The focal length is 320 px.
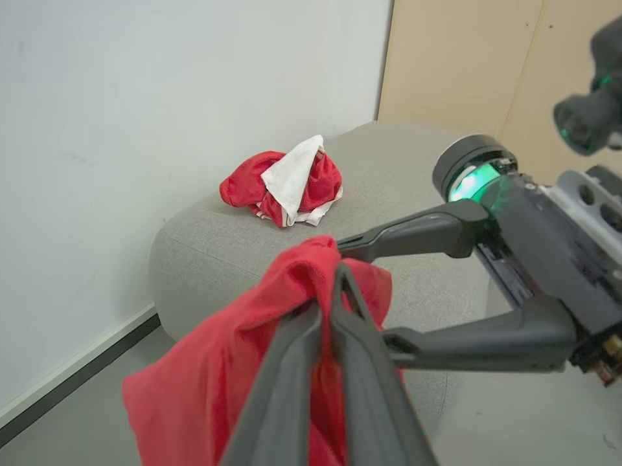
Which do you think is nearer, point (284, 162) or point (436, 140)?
point (284, 162)

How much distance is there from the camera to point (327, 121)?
1.23 metres

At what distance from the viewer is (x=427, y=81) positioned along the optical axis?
1468 millimetres

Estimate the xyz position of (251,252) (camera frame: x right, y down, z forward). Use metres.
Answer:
(-0.092, 0.030, 0.488)

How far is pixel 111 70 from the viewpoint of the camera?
535 mm

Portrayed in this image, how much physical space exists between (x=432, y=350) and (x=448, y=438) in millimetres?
612

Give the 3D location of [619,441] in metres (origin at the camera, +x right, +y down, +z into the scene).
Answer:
(0.608, 0.410, 0.556)

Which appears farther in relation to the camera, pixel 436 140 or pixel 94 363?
pixel 436 140

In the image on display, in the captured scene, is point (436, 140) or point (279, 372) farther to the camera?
point (436, 140)

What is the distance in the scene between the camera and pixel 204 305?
506 millimetres

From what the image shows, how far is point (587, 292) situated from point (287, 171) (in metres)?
0.44

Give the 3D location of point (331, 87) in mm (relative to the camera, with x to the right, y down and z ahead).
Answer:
(76, -537, 1179)

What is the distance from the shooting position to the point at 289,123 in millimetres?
1021

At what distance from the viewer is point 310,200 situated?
1.707 feet

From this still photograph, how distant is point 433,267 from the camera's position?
0.46 m

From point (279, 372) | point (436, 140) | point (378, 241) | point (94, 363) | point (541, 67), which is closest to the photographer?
point (279, 372)

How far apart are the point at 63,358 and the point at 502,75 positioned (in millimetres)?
1723

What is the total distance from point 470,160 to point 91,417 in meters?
0.76

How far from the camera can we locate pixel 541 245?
0.425 ft

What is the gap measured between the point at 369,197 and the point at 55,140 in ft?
1.72

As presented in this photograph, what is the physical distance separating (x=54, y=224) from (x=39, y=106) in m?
0.18

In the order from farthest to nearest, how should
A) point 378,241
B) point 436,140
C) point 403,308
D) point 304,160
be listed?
point 436,140 → point 304,160 → point 403,308 → point 378,241

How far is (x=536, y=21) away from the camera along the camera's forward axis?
1.18 meters
